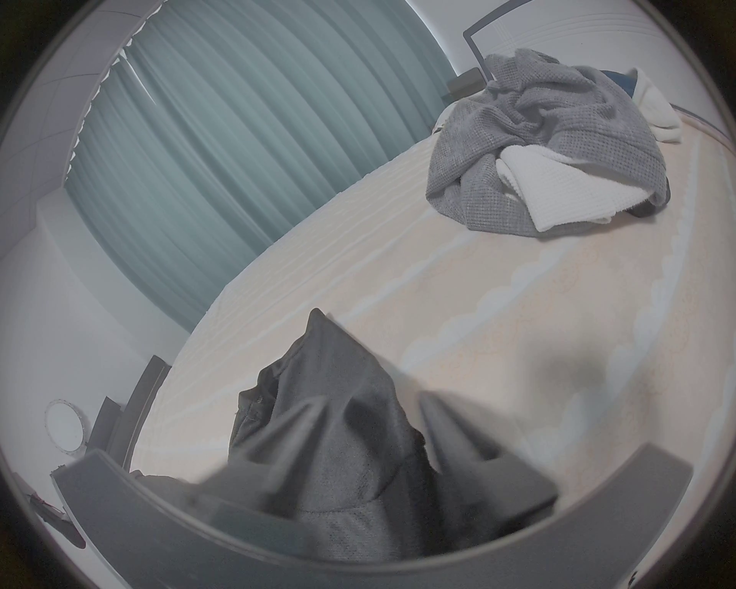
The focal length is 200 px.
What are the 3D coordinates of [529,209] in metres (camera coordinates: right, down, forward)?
(0.116, -0.060, 0.109)

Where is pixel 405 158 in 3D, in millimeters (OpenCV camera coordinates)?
(152, -526, 671)

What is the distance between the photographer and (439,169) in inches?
7.41

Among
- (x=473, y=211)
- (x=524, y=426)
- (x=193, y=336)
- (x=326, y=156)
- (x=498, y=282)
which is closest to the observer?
(x=524, y=426)

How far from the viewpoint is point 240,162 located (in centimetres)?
98.7

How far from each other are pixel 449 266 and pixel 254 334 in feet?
0.98

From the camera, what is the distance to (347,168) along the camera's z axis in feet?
3.63

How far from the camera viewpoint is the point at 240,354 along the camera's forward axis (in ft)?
0.89

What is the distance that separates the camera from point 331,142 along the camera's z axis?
1.00 meters

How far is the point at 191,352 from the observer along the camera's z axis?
55.4cm

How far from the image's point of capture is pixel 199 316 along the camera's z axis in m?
1.68

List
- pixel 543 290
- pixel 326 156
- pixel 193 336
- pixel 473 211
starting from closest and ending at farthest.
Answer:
pixel 543 290 < pixel 473 211 < pixel 193 336 < pixel 326 156

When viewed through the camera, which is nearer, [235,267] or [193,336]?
[193,336]

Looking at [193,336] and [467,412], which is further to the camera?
[193,336]

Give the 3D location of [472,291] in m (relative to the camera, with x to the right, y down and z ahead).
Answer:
(0.073, -0.002, 0.126)

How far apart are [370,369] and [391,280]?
4.20 inches

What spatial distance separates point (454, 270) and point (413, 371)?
8.5cm

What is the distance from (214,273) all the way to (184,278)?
37.0 cm

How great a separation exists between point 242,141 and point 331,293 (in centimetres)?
136.7

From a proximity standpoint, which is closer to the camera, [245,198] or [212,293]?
[245,198]

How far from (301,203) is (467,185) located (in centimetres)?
126.5

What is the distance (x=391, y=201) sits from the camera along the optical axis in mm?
359

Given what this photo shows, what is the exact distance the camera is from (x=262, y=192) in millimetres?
1125
